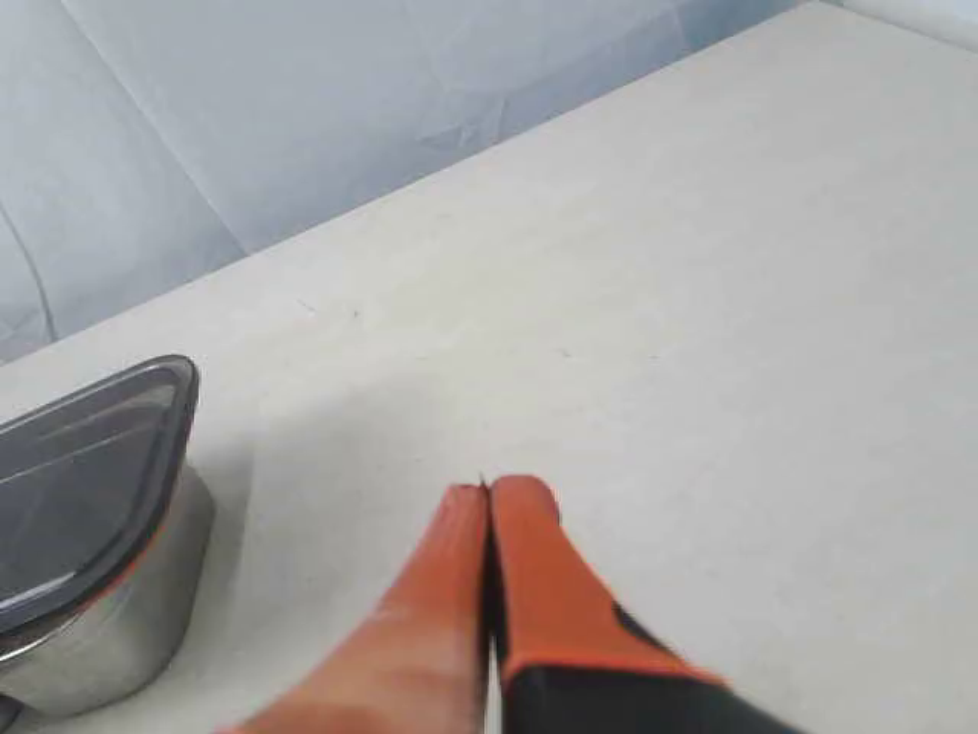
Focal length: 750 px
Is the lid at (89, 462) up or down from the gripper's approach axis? Down.
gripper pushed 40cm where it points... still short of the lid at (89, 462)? No.
